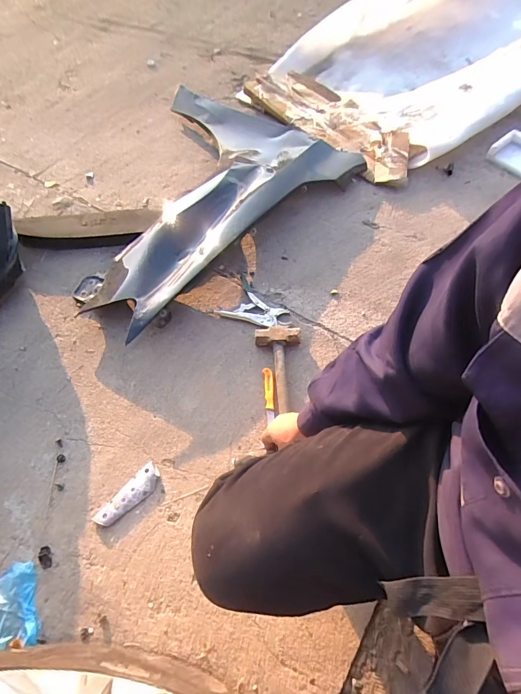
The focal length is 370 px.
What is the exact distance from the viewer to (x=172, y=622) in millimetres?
650

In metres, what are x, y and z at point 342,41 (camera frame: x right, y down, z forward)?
(0.337, -1.252, 1.511)

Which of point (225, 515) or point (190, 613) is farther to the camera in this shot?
point (190, 613)

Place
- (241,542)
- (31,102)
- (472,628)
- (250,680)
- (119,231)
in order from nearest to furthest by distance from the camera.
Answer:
(472,628) < (241,542) < (250,680) < (119,231) < (31,102)

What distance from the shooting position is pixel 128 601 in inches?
26.11

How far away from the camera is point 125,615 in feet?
2.143

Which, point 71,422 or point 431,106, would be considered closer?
point 71,422

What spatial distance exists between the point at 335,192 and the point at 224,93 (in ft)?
2.636

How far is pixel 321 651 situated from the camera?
2.076 ft

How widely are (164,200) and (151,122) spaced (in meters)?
0.494

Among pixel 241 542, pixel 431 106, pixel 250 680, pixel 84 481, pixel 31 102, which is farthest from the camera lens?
pixel 31 102

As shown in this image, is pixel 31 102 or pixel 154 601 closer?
pixel 154 601

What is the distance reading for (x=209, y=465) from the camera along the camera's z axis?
2.563 ft

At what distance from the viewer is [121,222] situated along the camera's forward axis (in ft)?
3.408

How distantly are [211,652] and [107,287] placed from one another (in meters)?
0.809

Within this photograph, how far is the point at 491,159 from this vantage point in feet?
4.084

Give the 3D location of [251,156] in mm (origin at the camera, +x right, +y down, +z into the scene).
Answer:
(-28, -596, 1155)

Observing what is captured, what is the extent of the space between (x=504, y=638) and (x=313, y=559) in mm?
214

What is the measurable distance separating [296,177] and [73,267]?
693 millimetres

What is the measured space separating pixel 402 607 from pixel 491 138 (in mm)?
1471

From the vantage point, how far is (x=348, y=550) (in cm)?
39.6

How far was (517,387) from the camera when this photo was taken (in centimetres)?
22.4

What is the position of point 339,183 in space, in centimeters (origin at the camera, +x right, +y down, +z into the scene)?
(25.5, -53.0, 119.4)
